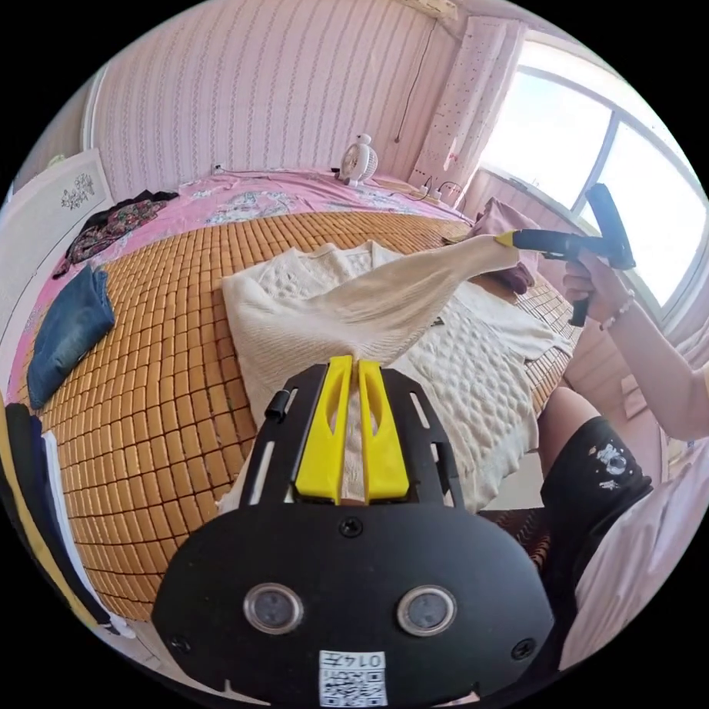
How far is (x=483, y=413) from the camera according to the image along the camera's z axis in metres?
0.277

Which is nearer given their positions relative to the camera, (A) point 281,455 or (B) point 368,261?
(A) point 281,455

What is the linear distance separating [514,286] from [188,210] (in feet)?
3.839

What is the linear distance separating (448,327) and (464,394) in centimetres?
13.7

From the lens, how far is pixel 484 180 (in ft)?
3.844

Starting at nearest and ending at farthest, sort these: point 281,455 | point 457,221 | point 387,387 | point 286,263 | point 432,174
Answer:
point 281,455 < point 387,387 < point 286,263 < point 457,221 < point 432,174

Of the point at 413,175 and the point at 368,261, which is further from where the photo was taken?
the point at 413,175

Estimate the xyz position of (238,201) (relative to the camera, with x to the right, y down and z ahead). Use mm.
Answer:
(-450, -594, 647)

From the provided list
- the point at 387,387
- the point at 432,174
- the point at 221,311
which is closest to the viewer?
the point at 387,387

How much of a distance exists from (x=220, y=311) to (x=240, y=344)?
0.105m

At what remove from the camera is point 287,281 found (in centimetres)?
37.1

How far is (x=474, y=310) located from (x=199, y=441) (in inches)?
20.95

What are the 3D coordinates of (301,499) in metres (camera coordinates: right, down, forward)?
(-0.017, 0.046, 0.059)

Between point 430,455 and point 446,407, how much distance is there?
230mm

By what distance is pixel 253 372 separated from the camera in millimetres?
244

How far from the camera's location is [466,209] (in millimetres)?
1397

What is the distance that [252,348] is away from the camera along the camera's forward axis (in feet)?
0.810

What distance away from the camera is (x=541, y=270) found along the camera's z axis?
1.088 metres

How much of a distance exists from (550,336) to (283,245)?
29.54 inches

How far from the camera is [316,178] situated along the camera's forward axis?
3.137 feet

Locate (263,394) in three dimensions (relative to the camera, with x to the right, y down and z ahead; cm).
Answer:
(-10.5, 4.5, 23.4)

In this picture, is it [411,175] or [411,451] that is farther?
[411,175]

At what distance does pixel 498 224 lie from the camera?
52.4 cm
